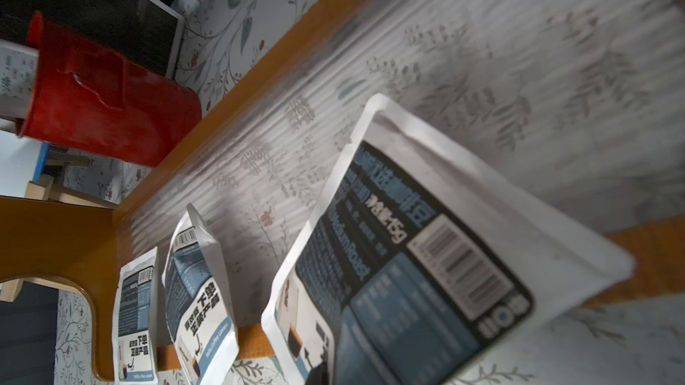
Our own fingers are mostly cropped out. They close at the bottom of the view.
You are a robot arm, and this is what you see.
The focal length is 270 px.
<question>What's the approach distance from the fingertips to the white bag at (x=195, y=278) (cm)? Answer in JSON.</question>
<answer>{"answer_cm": 8.8}</answer>
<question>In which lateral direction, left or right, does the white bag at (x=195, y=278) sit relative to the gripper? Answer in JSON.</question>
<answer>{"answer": "left"}</answer>
